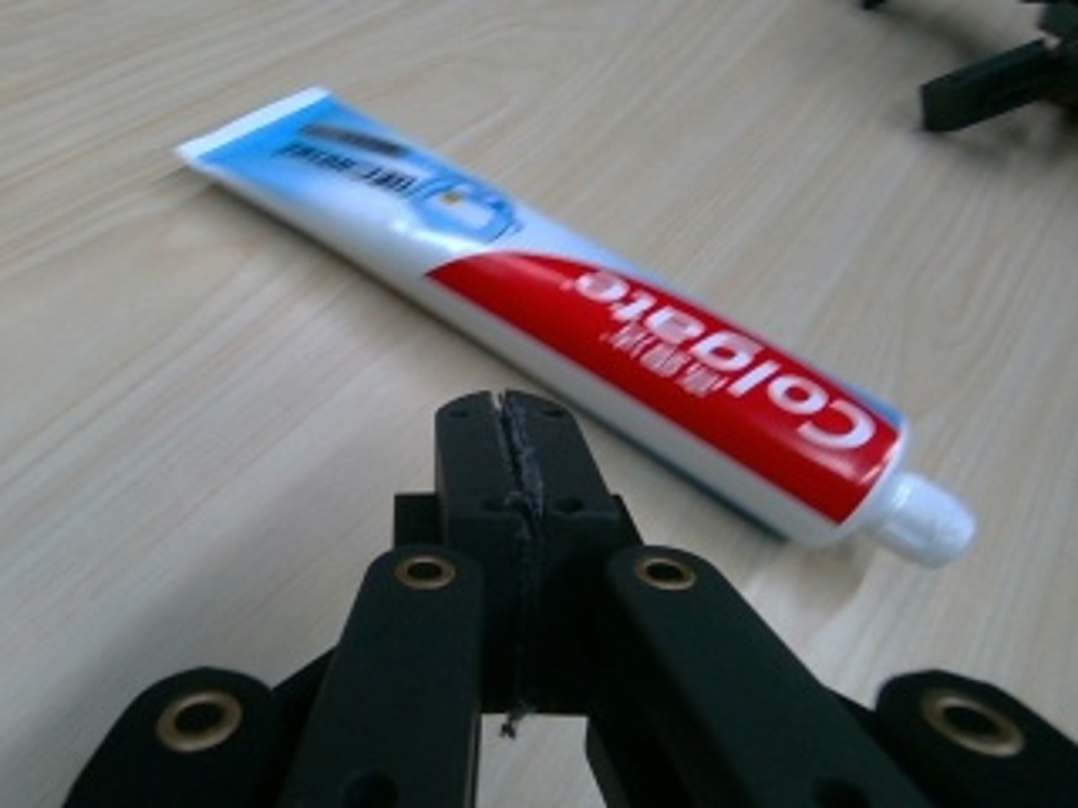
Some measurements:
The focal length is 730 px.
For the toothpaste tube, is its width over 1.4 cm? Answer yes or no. Yes
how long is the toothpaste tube It measures roughly 20.8 cm.
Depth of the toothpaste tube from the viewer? The camera is 15.7 cm from the toothpaste tube.
